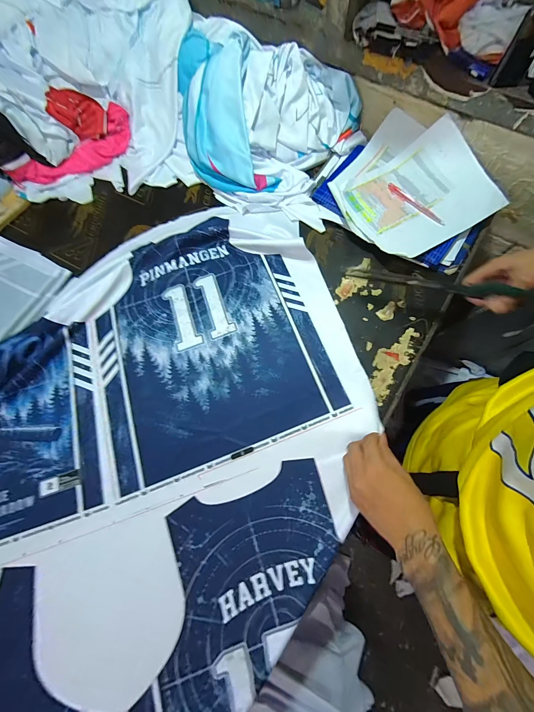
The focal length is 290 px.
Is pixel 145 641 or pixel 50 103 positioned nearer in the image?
pixel 145 641

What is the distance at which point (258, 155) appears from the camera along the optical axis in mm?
590

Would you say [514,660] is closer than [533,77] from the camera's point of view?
Yes

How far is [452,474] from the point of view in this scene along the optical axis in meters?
0.388

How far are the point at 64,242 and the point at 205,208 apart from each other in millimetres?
311

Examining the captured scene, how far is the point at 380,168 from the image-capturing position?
1.899 ft

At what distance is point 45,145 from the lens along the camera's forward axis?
0.613m

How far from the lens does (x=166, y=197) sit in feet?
2.068

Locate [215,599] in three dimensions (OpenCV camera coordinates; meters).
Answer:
(-0.070, 0.334, 0.434)

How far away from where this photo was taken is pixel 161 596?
44.2 cm

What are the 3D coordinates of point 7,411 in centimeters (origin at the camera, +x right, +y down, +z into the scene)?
(-44.3, 9.0, 52.6)

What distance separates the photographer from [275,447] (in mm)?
479

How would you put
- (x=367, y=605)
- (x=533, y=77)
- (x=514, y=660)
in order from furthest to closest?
(x=367, y=605) → (x=533, y=77) → (x=514, y=660)

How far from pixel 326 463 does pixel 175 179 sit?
665 millimetres

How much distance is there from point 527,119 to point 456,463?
1.876ft

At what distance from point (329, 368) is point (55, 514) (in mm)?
487

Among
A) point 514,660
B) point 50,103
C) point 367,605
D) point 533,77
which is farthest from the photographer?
point 367,605

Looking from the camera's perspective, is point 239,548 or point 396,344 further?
point 396,344

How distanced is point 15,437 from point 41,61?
2.523 ft

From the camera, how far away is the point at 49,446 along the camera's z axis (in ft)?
1.670

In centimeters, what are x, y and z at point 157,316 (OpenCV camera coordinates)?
(-20.8, -8.0, 55.9)

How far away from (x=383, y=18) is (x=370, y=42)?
38 millimetres

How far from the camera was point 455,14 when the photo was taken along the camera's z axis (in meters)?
0.418
